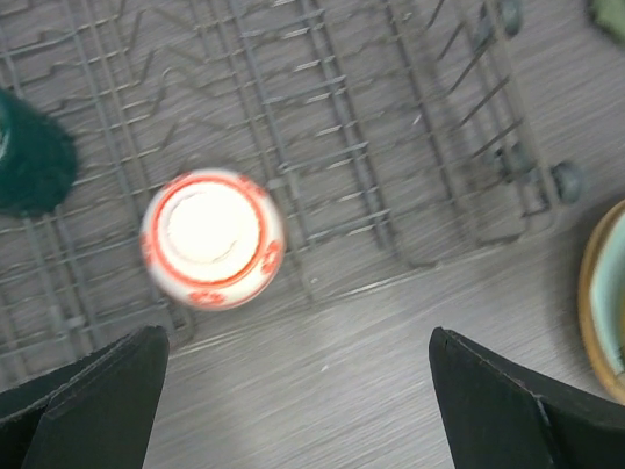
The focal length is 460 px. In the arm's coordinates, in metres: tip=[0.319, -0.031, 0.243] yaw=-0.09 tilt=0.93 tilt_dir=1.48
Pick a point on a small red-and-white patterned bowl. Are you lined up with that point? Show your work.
Small red-and-white patterned bowl: at (212, 239)
Where the gripper would land if lowered vertically: (299, 317)
Gap right in the image ≈ -0.059 m
Gap up in the image ≈ 0.055 m
Image right, in the arm's axes = (cos(yaw), sin(yaw)) = (cos(-0.09), sin(-0.09)) = (0.996, -0.090)
Image up, in the arm's axes = (-sin(yaw), cos(yaw)) = (0.090, 0.996)
Move = gap right × image right + gap up × image up = -0.059 × (0.996, -0.090) + 0.055 × (0.090, 0.996) = (-0.054, 0.060) m
New position = tip + move = (0.319, -0.031) + (-0.054, 0.060) = (0.265, 0.029) m
Distance to move = √((-0.054)² + 0.060²) = 0.081 m
Lined up (within 0.02 m)? 0.081 ≥ 0.02, so no
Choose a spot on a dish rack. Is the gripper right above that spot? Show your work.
Dish rack: at (374, 114)
Where the gripper would land if lowered vertically: (299, 317)
Gap right in the image ≈ 0.063 m
Gap up in the image ≈ 0.169 m
Image right, in the arm's axes = (cos(yaw), sin(yaw)) = (cos(-0.09), sin(-0.09)) = (0.996, -0.090)
Image up, in the arm's axes = (-sin(yaw), cos(yaw)) = (0.090, 0.996)
Move = gap right × image right + gap up × image up = 0.063 × (0.996, -0.090) + 0.169 × (0.090, 0.996) = (0.078, 0.163) m
New position = tip + move = (0.319, -0.031) + (0.078, 0.163) = (0.397, 0.132) m
Distance to move = √(0.078² + 0.163²) = 0.181 m
Lined up (within 0.02 m)? 0.181 ≥ 0.02, so no
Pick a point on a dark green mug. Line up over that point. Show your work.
Dark green mug: at (6, 158)
Where the gripper would land if lowered vertically: (299, 317)
Gap right in the image ≈ -0.185 m
Gap up in the image ≈ 0.103 m
Image right, in the arm's axes = (cos(yaw), sin(yaw)) = (cos(-0.09), sin(-0.09)) = (0.996, -0.090)
Image up, in the arm's axes = (-sin(yaw), cos(yaw)) = (0.090, 0.996)
Move = gap right × image right + gap up × image up = -0.185 × (0.996, -0.090) + 0.103 × (0.090, 0.996) = (-0.175, 0.119) m
New position = tip + move = (0.319, -0.031) + (-0.175, 0.119) = (0.144, 0.088) m
Distance to move = √((-0.175)² + 0.119²) = 0.212 m
Lined up to begin with (within 0.02 m)? 0.212 ≥ 0.02, so no
